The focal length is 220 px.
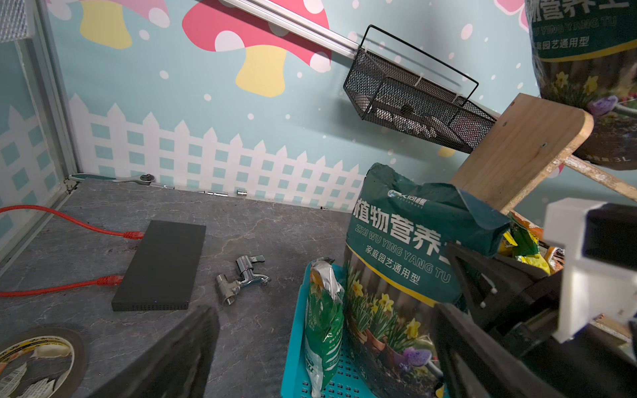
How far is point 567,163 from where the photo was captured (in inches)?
12.83

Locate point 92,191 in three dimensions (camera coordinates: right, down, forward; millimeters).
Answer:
(-474, -16, 473)

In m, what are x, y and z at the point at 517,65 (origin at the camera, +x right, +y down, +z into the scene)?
(0.578, -0.365, 0.633)

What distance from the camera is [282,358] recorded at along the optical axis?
38.3 centimetres

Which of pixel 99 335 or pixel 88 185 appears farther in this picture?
pixel 88 185

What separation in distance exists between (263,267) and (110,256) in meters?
0.267

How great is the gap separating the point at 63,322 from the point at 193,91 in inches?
16.47

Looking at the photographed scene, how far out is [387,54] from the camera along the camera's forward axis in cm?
52.7

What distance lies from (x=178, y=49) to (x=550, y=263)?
0.810 m

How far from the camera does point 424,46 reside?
0.540 m

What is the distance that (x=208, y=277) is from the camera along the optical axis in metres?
0.435

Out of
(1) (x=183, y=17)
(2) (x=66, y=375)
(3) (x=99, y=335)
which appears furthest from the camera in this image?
(1) (x=183, y=17)

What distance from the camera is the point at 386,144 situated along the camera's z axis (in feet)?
2.258

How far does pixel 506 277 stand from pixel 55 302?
0.563 metres

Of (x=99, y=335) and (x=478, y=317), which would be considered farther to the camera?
(x=99, y=335)

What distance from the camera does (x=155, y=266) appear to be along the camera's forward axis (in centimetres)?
38.9

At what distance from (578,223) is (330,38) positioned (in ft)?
1.548

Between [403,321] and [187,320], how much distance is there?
0.281m

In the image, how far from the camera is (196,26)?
415 mm

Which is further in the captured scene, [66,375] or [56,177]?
[56,177]

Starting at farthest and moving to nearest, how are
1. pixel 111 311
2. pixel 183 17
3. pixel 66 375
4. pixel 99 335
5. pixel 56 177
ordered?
pixel 56 177
pixel 183 17
pixel 111 311
pixel 99 335
pixel 66 375

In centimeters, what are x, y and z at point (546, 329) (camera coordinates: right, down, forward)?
(16.2, 8.7, 15.9)

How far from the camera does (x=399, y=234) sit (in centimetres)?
28.3
